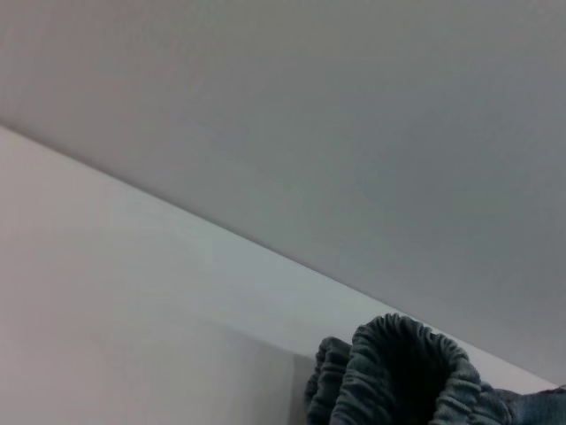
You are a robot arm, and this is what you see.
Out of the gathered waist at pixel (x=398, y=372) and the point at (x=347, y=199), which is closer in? the gathered waist at pixel (x=398, y=372)
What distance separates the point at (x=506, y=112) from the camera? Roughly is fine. roughly 31 cm
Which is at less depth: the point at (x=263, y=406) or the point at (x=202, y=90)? the point at (x=263, y=406)
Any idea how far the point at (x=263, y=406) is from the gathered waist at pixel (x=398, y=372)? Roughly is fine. roughly 7 cm
